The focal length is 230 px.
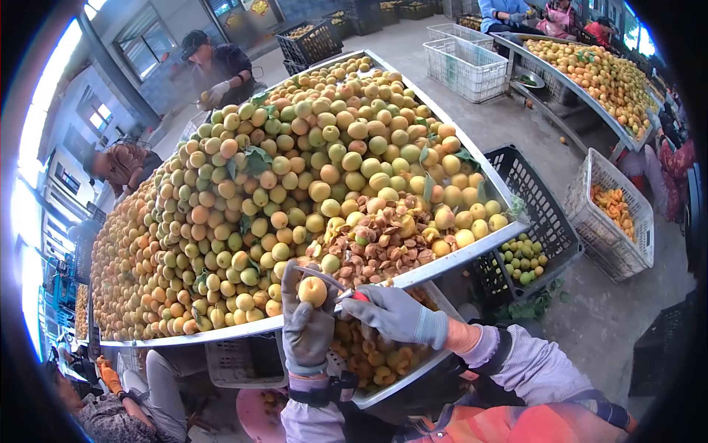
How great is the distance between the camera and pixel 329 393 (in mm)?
273

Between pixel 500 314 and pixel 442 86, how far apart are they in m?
1.45

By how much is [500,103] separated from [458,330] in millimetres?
1623

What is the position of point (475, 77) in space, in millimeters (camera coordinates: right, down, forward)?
(710, -876, 1037)

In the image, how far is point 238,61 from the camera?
35.89 inches

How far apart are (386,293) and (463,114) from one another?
1332 millimetres

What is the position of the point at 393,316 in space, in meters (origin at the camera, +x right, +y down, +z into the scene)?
(0.042, 0.112, 0.248)

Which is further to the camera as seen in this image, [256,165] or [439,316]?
[256,165]

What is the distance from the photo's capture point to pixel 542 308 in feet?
2.05

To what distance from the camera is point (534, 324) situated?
0.61m

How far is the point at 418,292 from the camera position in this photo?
62.1 centimetres

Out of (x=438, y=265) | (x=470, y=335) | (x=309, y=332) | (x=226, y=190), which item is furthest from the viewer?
(x=226, y=190)

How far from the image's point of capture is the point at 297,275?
0.978 feet

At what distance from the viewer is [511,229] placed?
1.200 feet

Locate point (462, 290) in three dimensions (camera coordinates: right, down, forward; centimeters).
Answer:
(38.4, 25.2, 74.8)

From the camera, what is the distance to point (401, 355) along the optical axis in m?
0.51

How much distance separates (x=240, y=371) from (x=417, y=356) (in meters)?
0.66

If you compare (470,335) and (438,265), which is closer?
(470,335)

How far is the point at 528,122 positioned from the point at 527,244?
0.91m

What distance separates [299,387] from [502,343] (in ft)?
0.96

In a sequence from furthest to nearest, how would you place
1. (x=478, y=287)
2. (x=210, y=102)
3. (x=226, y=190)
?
(x=210, y=102)
(x=478, y=287)
(x=226, y=190)

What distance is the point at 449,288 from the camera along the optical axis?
76.6 centimetres

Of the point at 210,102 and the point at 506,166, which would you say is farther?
the point at 210,102
